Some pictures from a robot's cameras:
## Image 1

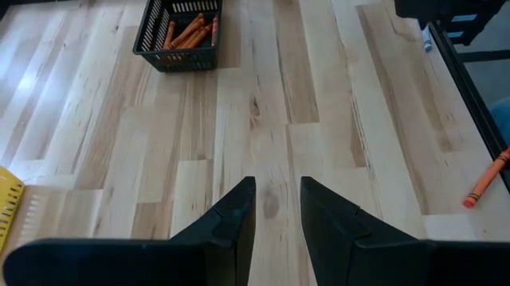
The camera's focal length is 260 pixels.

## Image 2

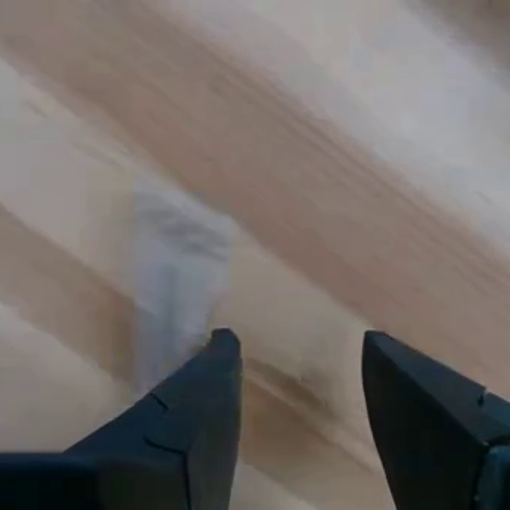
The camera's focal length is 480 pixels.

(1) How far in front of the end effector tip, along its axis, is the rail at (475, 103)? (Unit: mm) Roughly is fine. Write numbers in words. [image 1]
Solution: two hundred twenty-three millimetres
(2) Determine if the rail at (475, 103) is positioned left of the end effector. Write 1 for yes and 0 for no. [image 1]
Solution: 0
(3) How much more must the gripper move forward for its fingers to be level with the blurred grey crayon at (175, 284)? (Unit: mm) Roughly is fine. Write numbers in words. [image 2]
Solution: eight millimetres
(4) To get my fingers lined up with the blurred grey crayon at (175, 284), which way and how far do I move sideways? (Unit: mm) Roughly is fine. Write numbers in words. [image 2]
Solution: thirty-one millimetres to the left
